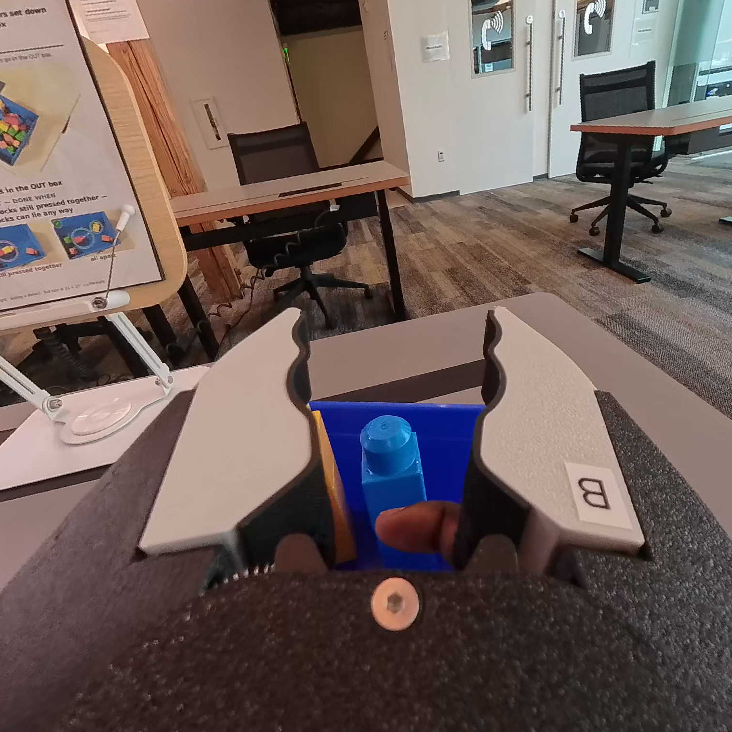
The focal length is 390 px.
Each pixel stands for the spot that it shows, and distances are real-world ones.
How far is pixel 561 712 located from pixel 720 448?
1.214ft

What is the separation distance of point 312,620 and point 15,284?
46.7 centimetres

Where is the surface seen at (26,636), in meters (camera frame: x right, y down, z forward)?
(-0.043, 0.034, 0.057)

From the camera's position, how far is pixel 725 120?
1.40 metres

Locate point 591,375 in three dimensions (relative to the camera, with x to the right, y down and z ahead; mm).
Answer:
(245, 8, 397)

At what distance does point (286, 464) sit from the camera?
0.08 metres

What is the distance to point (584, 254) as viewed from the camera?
89.95 inches

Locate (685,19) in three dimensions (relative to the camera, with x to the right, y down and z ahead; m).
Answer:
(3.376, -3.664, 3.473)

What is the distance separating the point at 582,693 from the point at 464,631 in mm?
14

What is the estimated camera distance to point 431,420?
0.26 metres

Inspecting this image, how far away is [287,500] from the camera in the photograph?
0.07 metres

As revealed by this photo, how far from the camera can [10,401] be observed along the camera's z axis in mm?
2137

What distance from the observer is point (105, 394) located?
0.56 meters

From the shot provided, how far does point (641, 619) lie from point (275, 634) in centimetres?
4.8

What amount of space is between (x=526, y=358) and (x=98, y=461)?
1.579ft

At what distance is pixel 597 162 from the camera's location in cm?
247.9

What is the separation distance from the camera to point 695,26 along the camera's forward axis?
339.6 cm

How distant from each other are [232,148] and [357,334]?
2.06m
